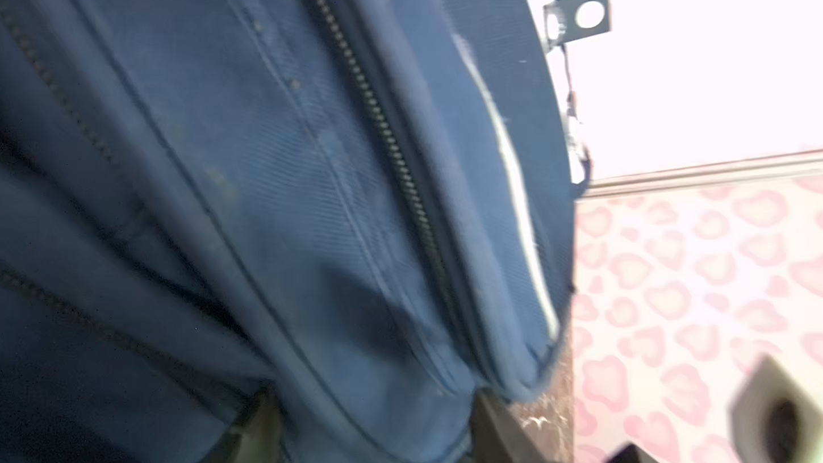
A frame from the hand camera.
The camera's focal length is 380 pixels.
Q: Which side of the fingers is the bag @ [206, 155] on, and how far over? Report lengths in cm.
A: 2.8 left
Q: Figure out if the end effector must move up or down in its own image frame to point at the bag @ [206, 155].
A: up
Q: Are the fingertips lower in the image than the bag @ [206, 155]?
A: yes
